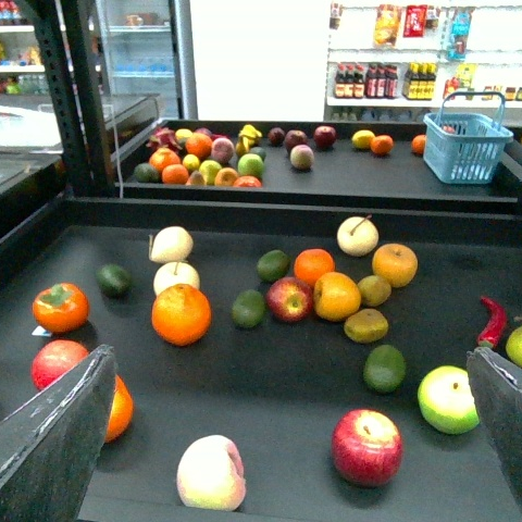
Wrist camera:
Query: The red apple — how wide is it in reality (inches)?
Result: About 3.2 in
Query: closest to cam between the pale peach and the red chilli?
Result: The pale peach
Query: Along the viewing direction, how far away is the red apple (inches)?
Result: About 19.3 in
